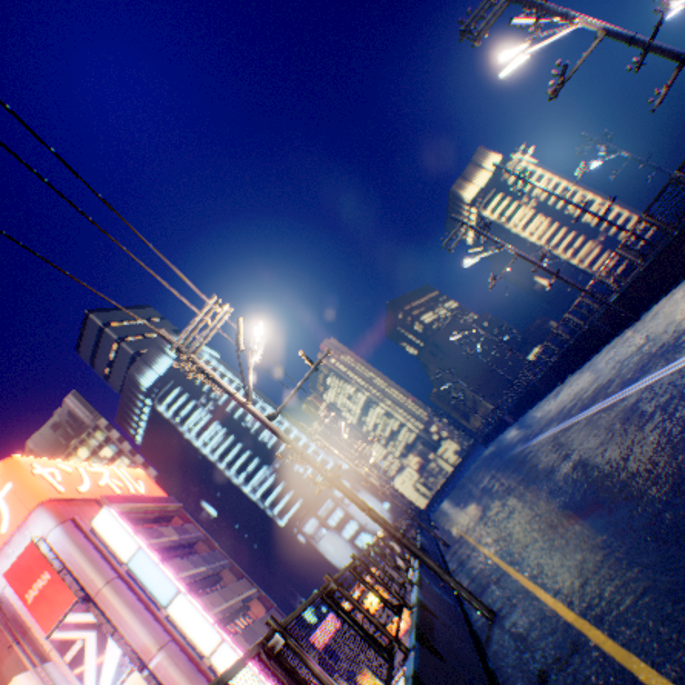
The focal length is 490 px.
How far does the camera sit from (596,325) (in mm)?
27585

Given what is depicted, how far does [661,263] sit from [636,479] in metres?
15.3

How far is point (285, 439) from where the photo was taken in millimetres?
11012

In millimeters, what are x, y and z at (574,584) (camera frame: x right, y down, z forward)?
(3286, 3520, 7273)

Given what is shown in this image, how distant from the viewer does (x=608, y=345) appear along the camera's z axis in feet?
88.6

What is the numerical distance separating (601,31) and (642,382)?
9.09m

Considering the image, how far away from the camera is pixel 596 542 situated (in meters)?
7.79

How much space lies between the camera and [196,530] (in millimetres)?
38212

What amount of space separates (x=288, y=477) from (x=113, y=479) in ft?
146

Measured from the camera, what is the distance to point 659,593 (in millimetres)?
5239

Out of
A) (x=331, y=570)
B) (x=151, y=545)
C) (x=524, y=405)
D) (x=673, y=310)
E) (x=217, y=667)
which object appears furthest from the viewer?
(x=331, y=570)

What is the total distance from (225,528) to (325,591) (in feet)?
254

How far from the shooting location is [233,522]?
75.9 meters

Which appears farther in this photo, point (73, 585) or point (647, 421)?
point (73, 585)

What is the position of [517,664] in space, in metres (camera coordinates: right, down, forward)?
(2.39, 4.50, 6.83)

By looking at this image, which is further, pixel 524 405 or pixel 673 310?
pixel 524 405

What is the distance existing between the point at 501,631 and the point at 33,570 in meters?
25.7

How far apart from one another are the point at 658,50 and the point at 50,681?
33224 mm

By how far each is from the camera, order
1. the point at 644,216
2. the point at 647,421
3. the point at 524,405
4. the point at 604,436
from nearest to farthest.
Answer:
the point at 647,421 < the point at 604,436 < the point at 644,216 < the point at 524,405

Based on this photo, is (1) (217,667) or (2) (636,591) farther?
(1) (217,667)

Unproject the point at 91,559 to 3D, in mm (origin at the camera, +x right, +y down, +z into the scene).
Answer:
(-13836, 11989, 24642)

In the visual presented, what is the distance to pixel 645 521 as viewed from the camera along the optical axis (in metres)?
6.87

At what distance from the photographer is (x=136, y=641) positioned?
74.7ft
